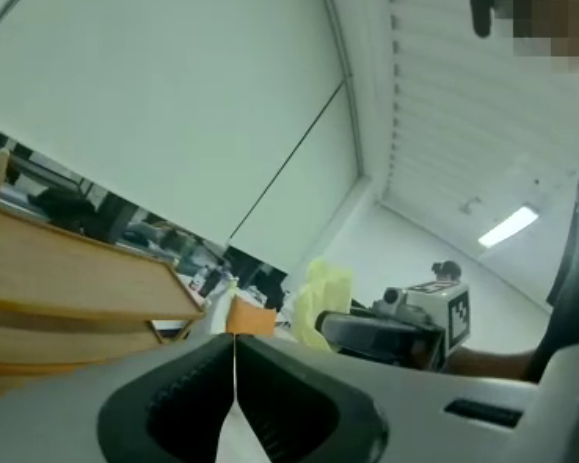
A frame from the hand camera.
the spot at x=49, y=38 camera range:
0.37 m
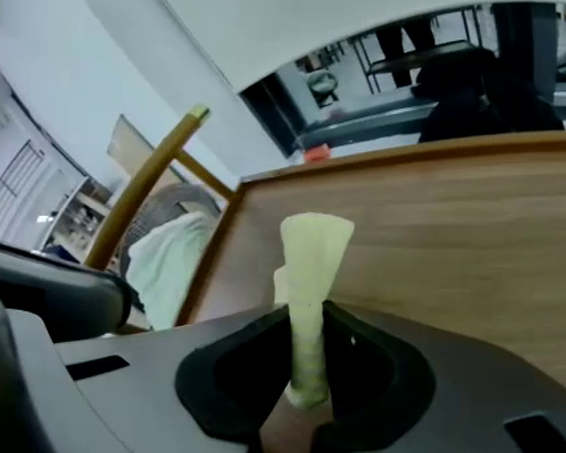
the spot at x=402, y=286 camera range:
0.12 m
